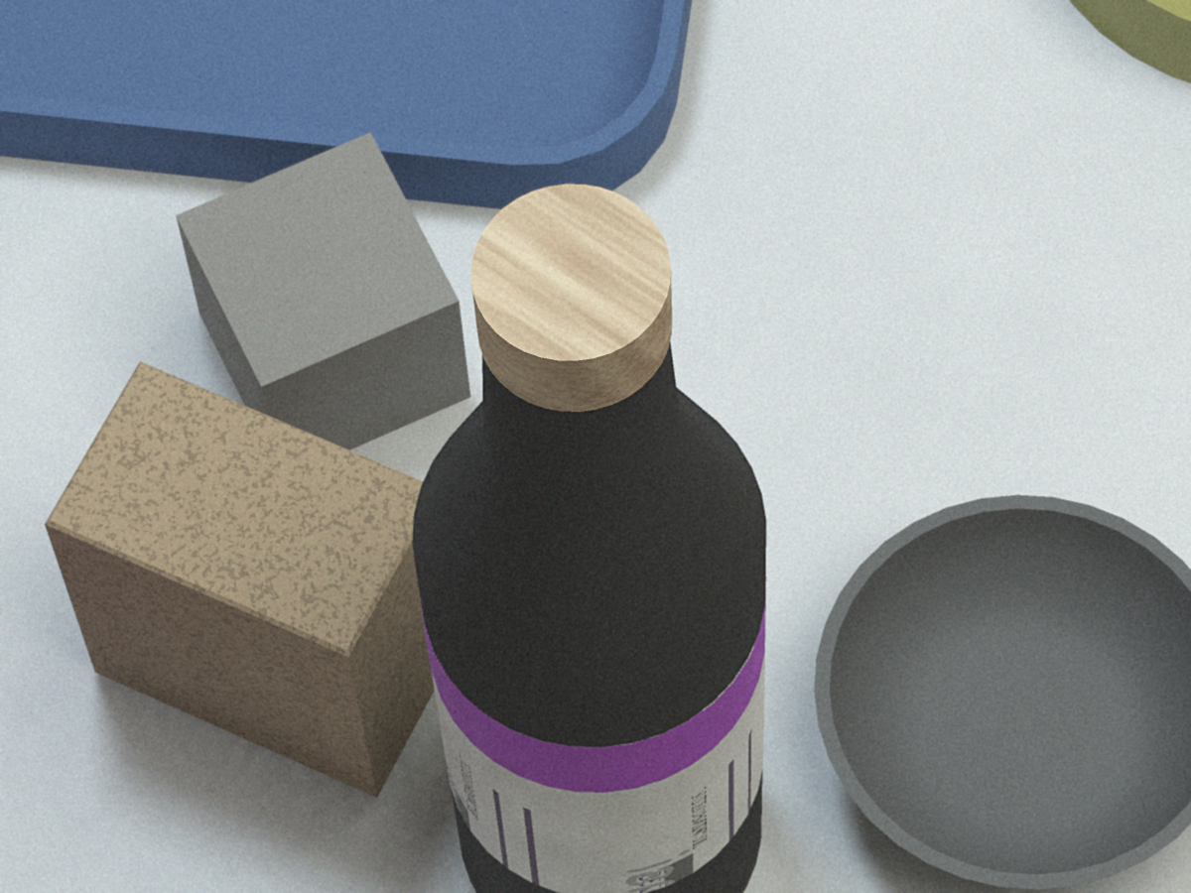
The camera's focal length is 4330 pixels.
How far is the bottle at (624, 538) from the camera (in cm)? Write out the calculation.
Physical size: about 5.9 cm
Opposite edges: (412, 538), (765, 538)
Size in pixels = 765 - 412 = 353 px
Depth = focal length * physical size / size in pixels = 4330 * 5.9 / 353 = 72.4 cm
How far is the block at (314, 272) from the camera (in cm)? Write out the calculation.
Physical size: about 6.0 cm
Opposite edges: (271, 174), (385, 434)
Size in pixels = sqrt((385 - 271)^2 + (434 - 174)^2) = 284 px
Depth = focal length * physical size / size in pixels = 4330 * 6.0 / 284 = 91.5 cm
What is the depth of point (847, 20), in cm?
93.4
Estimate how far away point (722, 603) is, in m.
0.72
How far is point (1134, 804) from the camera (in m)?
0.85
